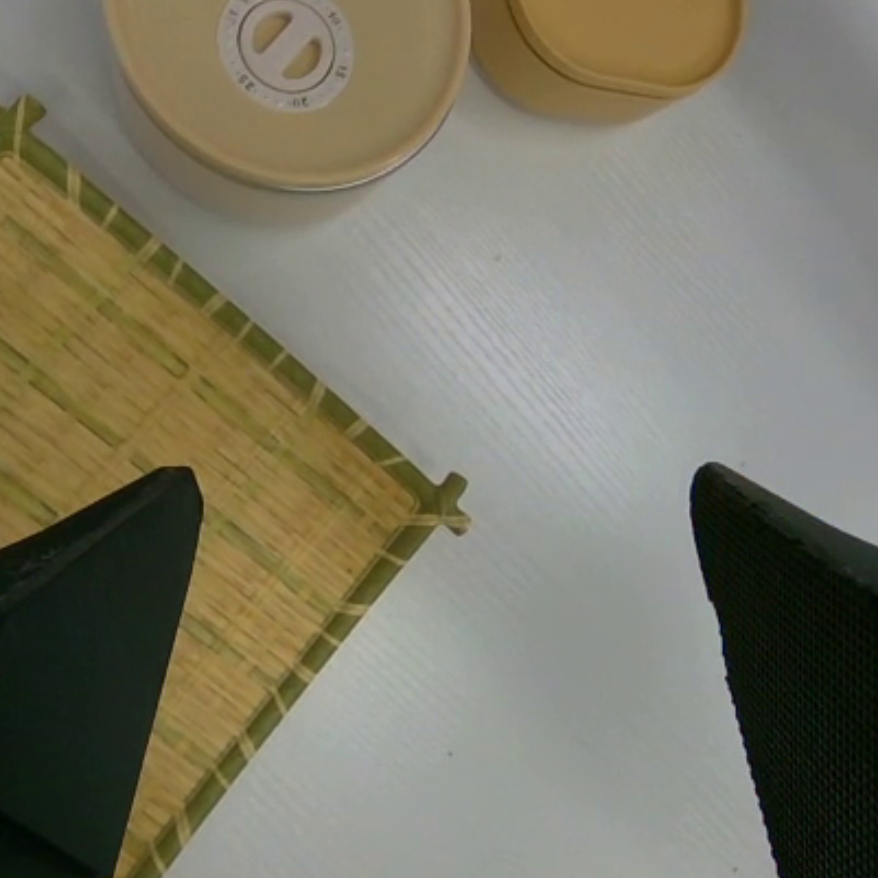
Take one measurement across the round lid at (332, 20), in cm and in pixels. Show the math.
Physical span ~ 11.3 cm
Edges: (108, 20), (469, 20)
Span in the image = 469 - 108 = 361 px
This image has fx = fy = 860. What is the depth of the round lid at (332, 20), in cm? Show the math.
Distance = focal length * physical span / span in the image = 860 * 11.3 / 361 = 26.9 cm
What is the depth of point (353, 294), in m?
0.338
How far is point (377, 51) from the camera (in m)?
0.276
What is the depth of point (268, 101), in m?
0.264
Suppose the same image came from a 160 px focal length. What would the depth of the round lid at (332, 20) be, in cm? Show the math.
Distance = focal length * physical span / span in the image = 160 * 11.3 / 361 = 5.0 cm
